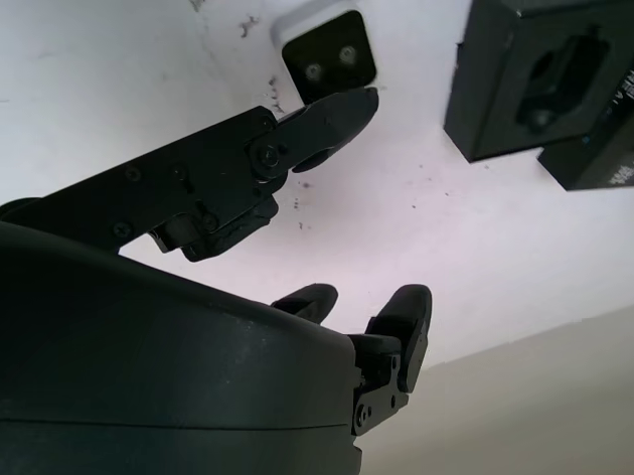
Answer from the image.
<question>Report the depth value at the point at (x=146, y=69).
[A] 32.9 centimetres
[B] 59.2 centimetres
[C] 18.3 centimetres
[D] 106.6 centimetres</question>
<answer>[C] 18.3 centimetres</answer>
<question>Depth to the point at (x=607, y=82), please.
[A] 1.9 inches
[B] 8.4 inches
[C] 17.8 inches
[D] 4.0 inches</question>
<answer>[B] 8.4 inches</answer>
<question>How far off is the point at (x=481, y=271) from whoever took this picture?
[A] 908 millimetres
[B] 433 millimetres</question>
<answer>[B] 433 millimetres</answer>
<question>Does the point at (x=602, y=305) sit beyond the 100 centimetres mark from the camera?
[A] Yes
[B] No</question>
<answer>[B] No</answer>
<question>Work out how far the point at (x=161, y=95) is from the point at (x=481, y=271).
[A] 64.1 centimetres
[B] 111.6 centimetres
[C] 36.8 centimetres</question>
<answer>[C] 36.8 centimetres</answer>
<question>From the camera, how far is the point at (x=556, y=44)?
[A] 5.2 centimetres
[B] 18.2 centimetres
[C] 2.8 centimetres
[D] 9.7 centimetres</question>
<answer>[B] 18.2 centimetres</answer>
